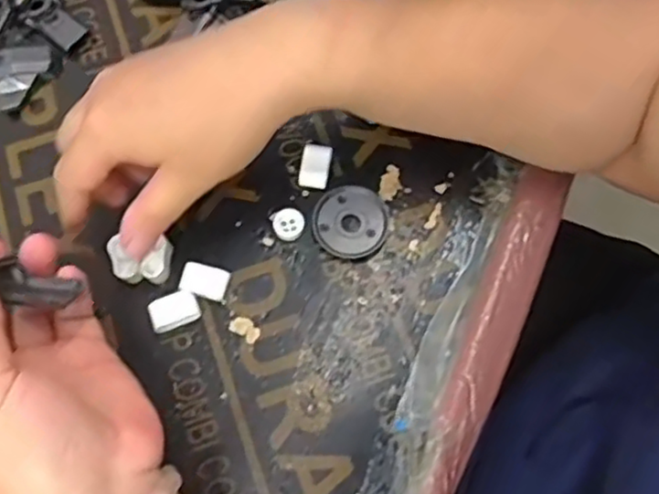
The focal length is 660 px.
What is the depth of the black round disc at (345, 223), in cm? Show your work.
Edges: (311, 223), (388, 222)
True span: about 4.5 cm
Span in pixels = sqrt((388 - 311)^2 + (223 - 222)^2) = 77 px
Distance = focal length * true span / span in pixels = 660 * 4.5 / 77 = 38.6 cm
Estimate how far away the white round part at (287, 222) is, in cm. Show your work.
Edges: (271, 224), (305, 224)
True span: about 2.0 cm
Span in pixels = 305 - 271 = 34 px
Distance = focal length * true span / span in pixels = 660 * 2.0 / 34 = 38.8 cm
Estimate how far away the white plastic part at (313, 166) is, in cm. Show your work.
Edges: (319, 144), (311, 189)
True span: about 2.7 cm
Span in pixels = sqrt((319 - 311)^2 + (189 - 144)^2) = 46 px
Distance = focal length * true span / span in pixels = 660 * 2.7 / 46 = 38.7 cm
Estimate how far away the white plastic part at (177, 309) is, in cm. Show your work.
Edges: (150, 320), (197, 302)
True span: about 2.8 cm
Span in pixels = sqrt((197 - 150)^2 + (320 - 302)^2) = 50 px
Distance = focal length * true span / span in pixels = 660 * 2.8 / 50 = 37.0 cm
